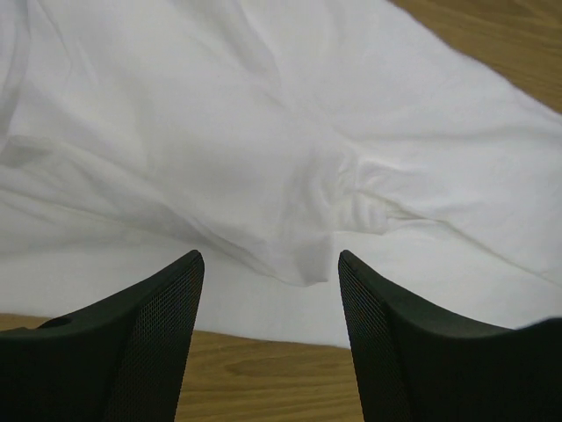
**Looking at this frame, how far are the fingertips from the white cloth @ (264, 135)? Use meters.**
around 0.095 meters

